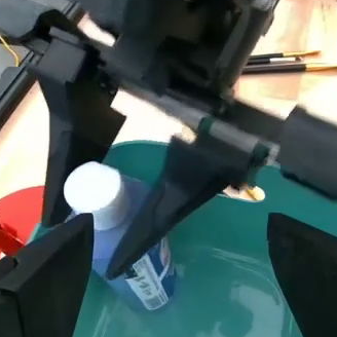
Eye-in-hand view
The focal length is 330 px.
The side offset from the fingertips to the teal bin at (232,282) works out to 57 mm right.
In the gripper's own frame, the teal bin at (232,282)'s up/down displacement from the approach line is 127 mm down.
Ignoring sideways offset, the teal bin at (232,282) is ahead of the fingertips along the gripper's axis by 134 mm.
